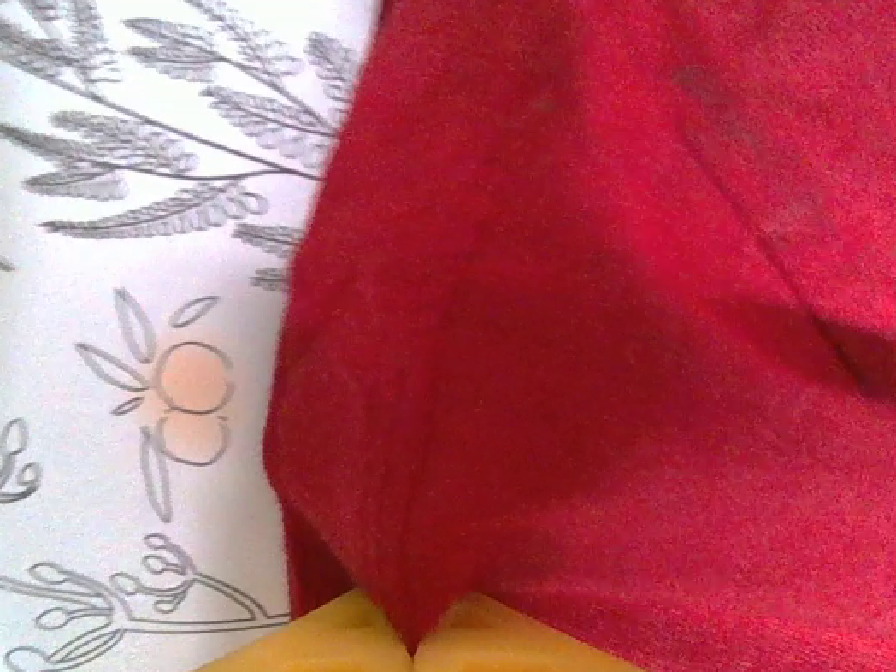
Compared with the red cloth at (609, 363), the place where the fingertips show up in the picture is lower.
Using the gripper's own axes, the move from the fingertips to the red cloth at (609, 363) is 2.8 cm to the right, 3.2 cm up and 1.5 cm forward.
